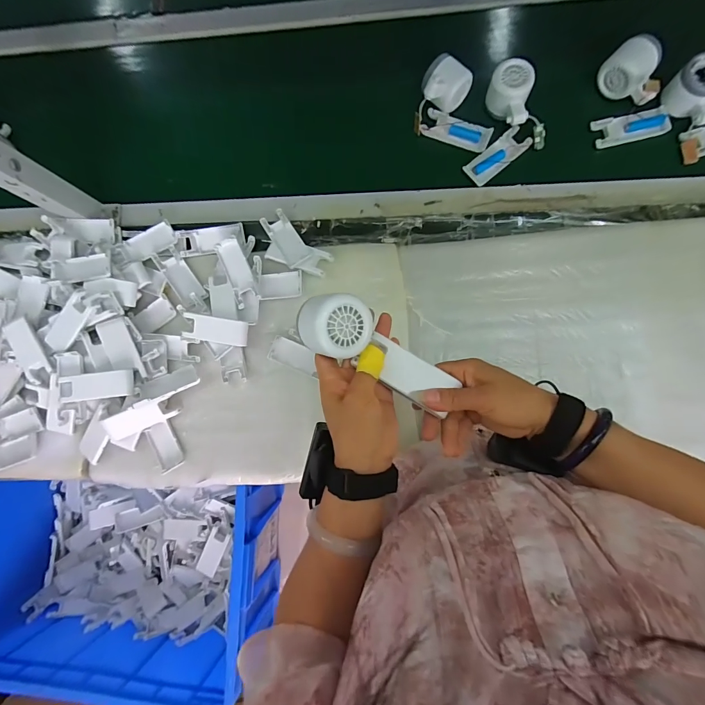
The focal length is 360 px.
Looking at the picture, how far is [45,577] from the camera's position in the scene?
748 millimetres

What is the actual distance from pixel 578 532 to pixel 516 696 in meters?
0.105

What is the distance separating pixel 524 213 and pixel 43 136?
2.944 ft

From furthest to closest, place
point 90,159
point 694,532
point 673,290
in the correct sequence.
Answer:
point 90,159
point 673,290
point 694,532

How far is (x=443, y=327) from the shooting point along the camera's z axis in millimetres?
536

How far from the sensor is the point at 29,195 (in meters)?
0.509

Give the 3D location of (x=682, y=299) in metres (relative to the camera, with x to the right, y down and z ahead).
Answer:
(0.445, -0.071, 0.484)

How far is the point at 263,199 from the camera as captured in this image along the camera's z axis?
23.05 inches

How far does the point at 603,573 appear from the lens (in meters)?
0.212

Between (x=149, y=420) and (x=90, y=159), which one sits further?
(x=90, y=159)

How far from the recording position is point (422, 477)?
39.7 cm

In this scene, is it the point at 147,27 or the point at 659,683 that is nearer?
the point at 659,683

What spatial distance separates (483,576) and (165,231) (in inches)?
23.91

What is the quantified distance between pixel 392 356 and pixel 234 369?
0.980 ft

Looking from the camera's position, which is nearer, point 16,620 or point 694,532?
point 694,532

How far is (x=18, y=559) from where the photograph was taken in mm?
714

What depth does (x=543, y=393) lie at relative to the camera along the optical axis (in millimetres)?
316

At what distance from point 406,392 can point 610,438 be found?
18.1cm

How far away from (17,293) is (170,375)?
27.4cm

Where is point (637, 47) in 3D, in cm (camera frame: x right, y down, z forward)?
(38.9, -41.6, 49.1)

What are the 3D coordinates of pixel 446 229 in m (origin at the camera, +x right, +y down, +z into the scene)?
(0.143, -0.188, 0.549)

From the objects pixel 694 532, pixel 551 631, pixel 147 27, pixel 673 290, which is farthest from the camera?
pixel 147 27

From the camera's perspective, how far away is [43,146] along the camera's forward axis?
709 mm
